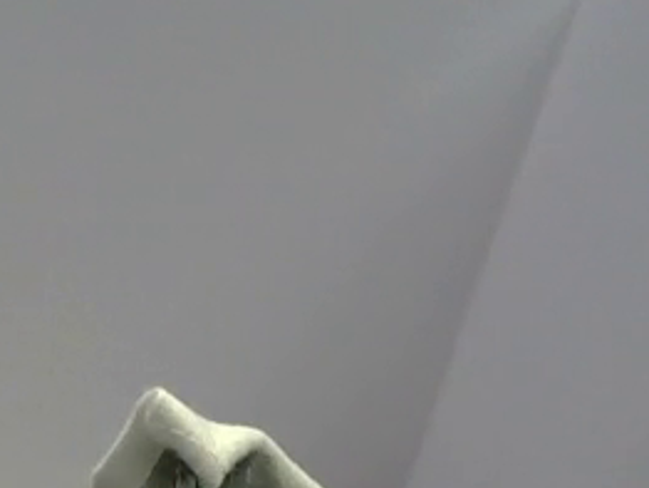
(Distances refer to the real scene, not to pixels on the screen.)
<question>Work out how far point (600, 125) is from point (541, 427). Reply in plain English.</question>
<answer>Straight-line distance, point (600, 125) to point (541, 427): 363 millimetres.</answer>
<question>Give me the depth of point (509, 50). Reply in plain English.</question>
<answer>The image puts point (509, 50) at a depth of 1154 millimetres.</answer>
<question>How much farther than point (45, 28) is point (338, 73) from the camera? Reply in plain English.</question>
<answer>The range offset of point (338, 73) beyond point (45, 28) is 192 millimetres.</answer>
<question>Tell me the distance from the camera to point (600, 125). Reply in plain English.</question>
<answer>Along the camera's viewing axis, point (600, 125) is 1183 millimetres out.</answer>
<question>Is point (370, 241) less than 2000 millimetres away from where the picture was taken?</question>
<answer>yes</answer>
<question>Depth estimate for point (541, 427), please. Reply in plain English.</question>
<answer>Looking through the camera, point (541, 427) is about 1160 millimetres away.</answer>
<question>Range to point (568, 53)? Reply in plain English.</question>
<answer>Along the camera's viewing axis, point (568, 53) is 1234 millimetres out.</answer>
